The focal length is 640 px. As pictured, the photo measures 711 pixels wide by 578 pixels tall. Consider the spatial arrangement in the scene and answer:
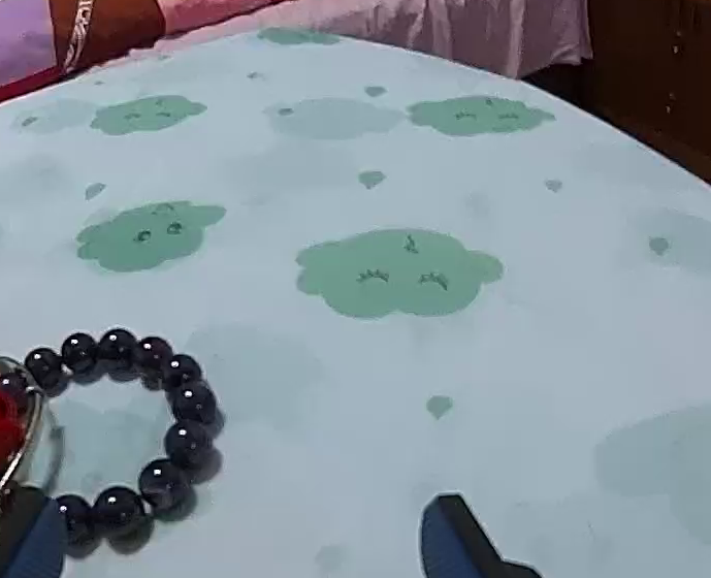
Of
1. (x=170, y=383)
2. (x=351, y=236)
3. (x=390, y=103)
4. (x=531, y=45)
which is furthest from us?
(x=531, y=45)

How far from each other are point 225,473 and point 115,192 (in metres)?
0.170

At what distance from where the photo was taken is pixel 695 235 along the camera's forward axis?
8.51 inches

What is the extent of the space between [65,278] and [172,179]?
2.88 inches

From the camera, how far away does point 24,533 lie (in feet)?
0.291

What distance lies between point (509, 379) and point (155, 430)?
0.344 ft

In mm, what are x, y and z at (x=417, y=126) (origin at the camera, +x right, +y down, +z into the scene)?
(31, -77, 293)

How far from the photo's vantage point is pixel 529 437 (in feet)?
0.537

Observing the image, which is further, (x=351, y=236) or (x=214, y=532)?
(x=351, y=236)

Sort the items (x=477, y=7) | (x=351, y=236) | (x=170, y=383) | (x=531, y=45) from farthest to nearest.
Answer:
(x=531, y=45) → (x=477, y=7) → (x=351, y=236) → (x=170, y=383)

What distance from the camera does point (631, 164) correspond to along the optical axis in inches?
10.06

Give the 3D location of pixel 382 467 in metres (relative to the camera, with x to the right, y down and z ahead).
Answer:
(0.008, 0.046, 0.162)

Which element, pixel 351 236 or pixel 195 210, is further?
pixel 195 210

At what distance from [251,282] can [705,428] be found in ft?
0.517

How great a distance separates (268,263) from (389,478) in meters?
0.101

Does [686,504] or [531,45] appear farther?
[531,45]

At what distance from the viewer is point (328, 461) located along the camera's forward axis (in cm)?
16.4

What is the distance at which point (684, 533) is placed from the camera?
134 mm

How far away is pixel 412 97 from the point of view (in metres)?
0.318

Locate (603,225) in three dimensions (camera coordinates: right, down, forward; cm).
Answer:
(9.3, -2.5, 22.4)

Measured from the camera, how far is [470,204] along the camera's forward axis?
243mm

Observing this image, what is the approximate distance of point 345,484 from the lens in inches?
6.22

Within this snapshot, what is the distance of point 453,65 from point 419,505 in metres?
0.280
